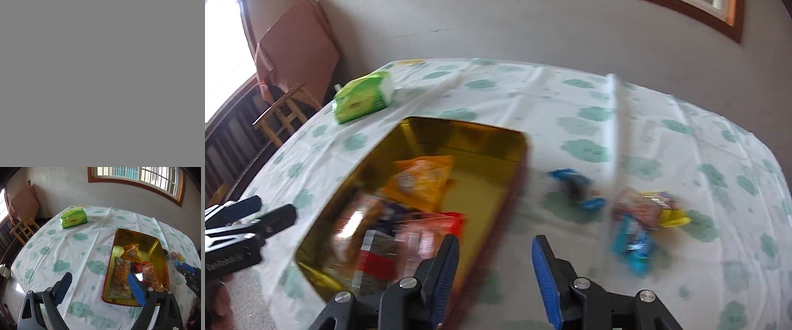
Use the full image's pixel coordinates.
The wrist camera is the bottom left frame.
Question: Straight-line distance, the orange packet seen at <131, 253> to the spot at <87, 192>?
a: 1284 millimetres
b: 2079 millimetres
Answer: a

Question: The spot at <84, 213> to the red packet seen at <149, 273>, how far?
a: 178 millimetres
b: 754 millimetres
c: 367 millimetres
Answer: c

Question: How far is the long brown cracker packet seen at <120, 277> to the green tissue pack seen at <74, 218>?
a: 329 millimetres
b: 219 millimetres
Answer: a

